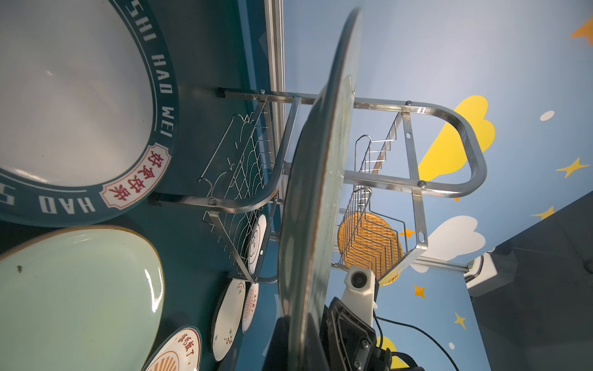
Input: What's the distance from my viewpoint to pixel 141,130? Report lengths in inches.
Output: about 8.3 inches
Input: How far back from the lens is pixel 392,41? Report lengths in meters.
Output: about 0.403 meters
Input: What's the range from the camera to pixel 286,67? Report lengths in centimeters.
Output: about 46.6 centimeters
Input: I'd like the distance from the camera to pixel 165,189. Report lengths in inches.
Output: about 10.5 inches
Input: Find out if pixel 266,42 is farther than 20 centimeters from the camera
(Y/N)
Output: Y
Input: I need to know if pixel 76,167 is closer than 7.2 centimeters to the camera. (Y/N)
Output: N
